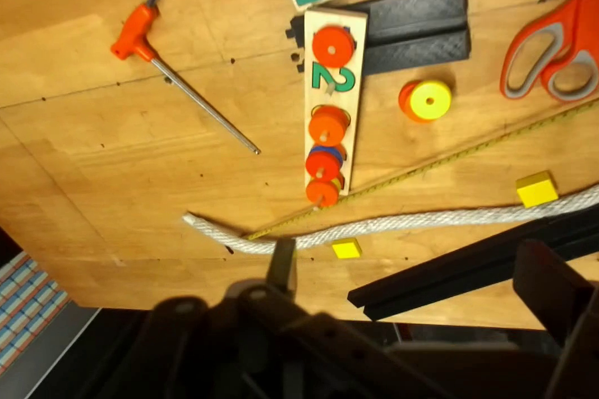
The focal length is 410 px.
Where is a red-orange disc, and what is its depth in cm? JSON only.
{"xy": [333, 47], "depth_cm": 35.5}
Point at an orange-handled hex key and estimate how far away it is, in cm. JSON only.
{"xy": [137, 35], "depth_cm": 41.9}
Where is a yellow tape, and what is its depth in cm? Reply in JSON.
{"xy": [452, 157], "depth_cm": 42.8}
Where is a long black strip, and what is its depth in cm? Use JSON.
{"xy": [446, 276], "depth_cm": 54.2}
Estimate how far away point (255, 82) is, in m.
0.440
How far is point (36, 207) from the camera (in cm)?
69.9
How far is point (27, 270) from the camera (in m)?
1.056
